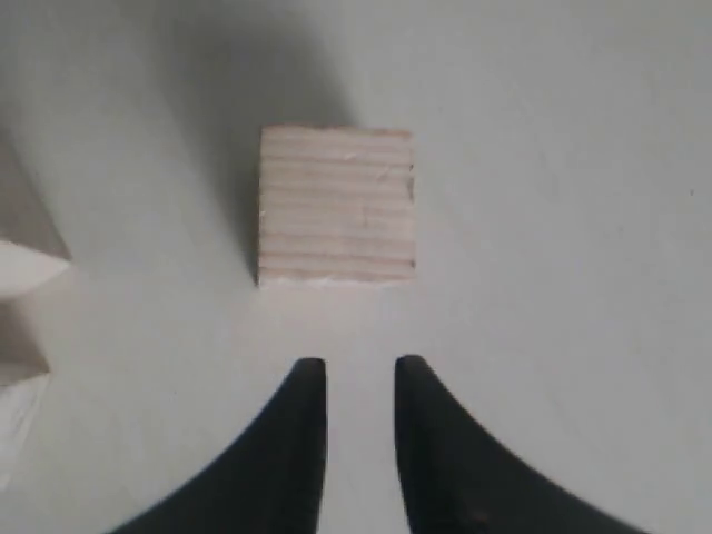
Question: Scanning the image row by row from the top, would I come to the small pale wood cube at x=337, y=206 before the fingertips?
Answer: yes

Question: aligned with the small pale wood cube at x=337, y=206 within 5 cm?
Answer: yes

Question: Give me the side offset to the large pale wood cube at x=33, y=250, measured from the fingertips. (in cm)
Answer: left: 9.6 cm

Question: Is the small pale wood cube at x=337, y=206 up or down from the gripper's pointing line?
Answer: up

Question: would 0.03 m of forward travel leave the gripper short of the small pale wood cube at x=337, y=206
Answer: yes

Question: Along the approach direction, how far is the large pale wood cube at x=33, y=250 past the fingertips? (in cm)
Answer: 5.5 cm

